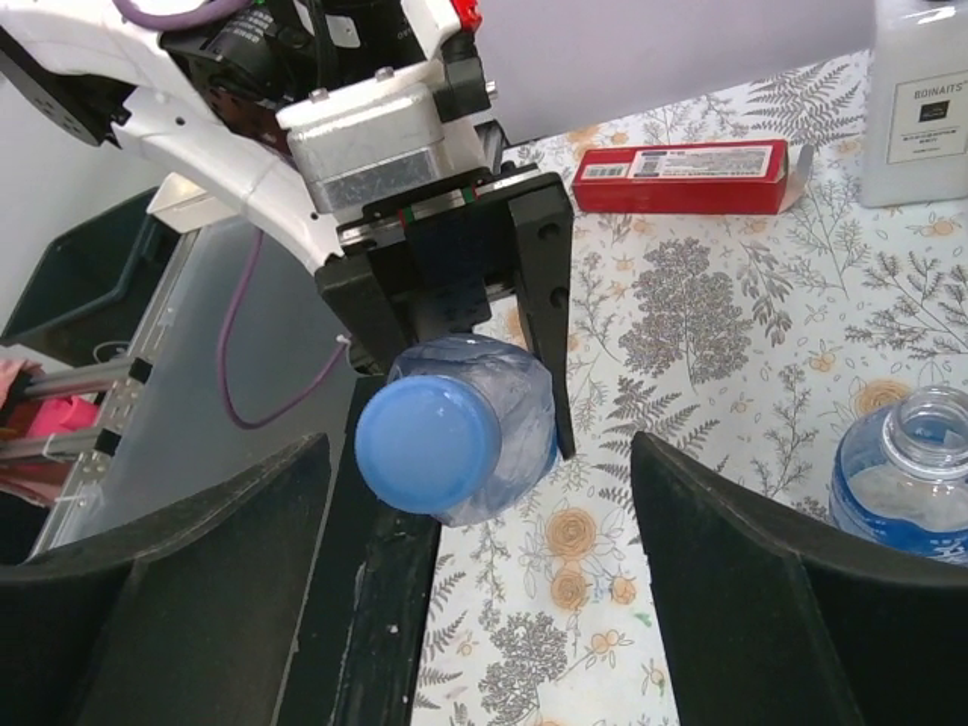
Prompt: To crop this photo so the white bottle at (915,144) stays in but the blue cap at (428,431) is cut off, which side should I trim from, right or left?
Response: Left

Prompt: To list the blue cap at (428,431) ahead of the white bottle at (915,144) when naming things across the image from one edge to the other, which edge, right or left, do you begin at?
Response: Left

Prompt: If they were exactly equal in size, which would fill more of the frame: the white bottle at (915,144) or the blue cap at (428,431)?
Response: The blue cap

